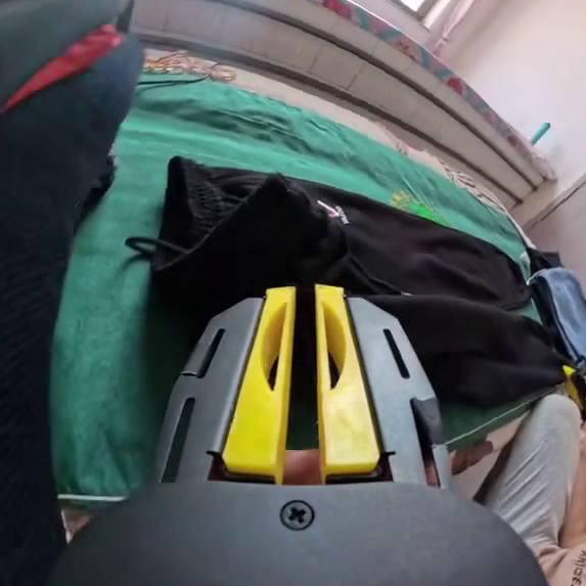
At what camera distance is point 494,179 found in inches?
88.71

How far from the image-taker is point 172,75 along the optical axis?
0.589m

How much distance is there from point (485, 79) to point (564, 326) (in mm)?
3846

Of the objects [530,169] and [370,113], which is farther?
[530,169]

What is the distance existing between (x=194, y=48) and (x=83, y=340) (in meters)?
1.538

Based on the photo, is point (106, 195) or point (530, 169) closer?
point (106, 195)

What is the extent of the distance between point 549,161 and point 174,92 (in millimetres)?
3662

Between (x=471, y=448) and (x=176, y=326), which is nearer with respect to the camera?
(x=176, y=326)

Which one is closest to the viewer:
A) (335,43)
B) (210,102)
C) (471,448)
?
(471,448)

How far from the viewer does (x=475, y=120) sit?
5.408 feet

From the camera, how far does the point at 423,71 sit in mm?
1330

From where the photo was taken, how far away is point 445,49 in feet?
9.417

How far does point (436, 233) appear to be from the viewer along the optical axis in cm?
70.9

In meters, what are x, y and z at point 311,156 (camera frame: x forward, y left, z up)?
(0.671, -0.044, 0.338)

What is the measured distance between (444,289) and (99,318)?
646 millimetres

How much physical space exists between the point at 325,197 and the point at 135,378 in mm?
457

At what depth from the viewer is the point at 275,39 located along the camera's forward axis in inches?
44.43

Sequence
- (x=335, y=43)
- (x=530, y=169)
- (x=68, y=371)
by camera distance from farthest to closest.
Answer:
(x=530, y=169) → (x=335, y=43) → (x=68, y=371)

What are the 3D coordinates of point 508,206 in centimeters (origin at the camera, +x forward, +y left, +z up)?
(266.3, -247.0, 100.8)

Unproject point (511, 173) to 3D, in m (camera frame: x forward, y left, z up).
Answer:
(2.196, -2.143, 1.188)

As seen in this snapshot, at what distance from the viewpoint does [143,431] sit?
0.245m

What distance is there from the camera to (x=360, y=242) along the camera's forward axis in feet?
1.707

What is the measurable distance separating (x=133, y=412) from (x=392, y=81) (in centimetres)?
195.0
